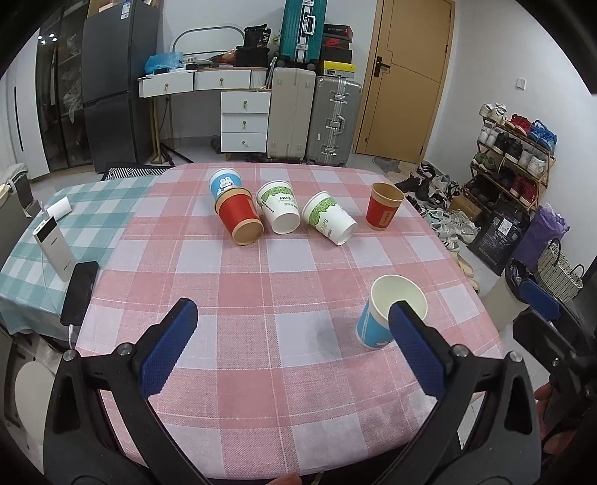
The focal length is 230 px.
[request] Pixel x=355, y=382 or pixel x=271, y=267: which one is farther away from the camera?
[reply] pixel x=271, y=267
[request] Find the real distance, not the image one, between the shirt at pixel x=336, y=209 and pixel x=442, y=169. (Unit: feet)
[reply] Shirt not found
